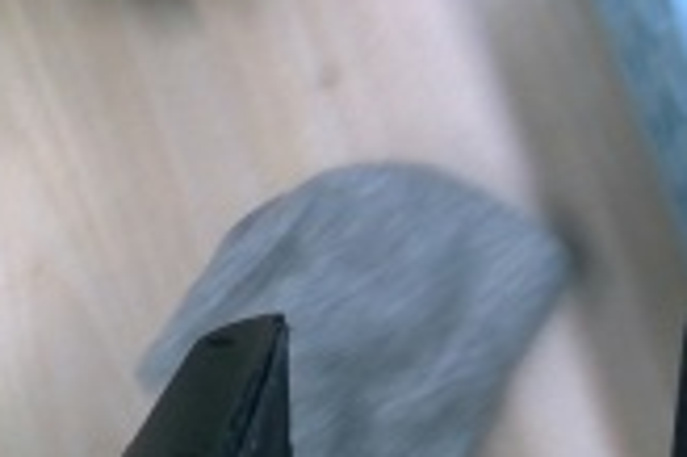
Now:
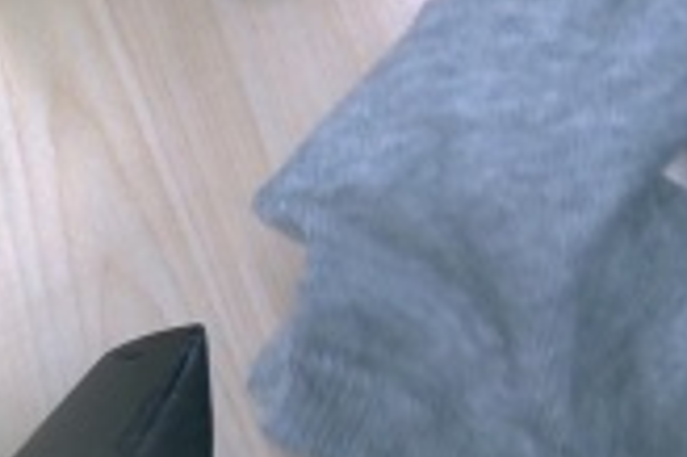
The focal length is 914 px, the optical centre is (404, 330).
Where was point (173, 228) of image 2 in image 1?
[95, 237]
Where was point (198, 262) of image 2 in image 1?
[116, 266]
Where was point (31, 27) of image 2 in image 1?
out of view
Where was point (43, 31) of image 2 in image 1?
out of view
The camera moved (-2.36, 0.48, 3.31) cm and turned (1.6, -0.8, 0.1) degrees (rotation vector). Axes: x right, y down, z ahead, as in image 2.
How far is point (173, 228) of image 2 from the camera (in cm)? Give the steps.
In image 1: (95, 237)
Lens distortion: small
With the camera's turn undone = (95, 237) rotated by (-1.6, 0.8, -0.1) degrees = (110, 264)
Shift in x = 110 − 173 = -63 px
Pixels from centre = 110 − 404 = -294 px
Depth = (focal length × move right − pixels from centre × move ahead) / shift = (914 × (-2.36) − (-294) × 3.31) / (-63) = (-2157.04 − (-973.14)) / (-63) = -1183.9 / (-63) = 18.8 cm
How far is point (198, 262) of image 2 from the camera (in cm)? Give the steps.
In image 1: (116, 266)
Lens distortion: small
With the camera's turn undone = (116, 266) rotated by (-1.6, 0.8, -0.1) degrees = (130, 292)
Shift in x = 130 − 198 = -68 px
Pixels from centre = 130 − 404 = -274 px
Depth = (focal length × move right − pixels from centre × move ahead) / shift = (914 × (-2.36) − (-274) × 3.31) / (-68) = (-2157.04 − (-906.94)) / (-68) = -1250.1 / (-68) = 18.4 cm
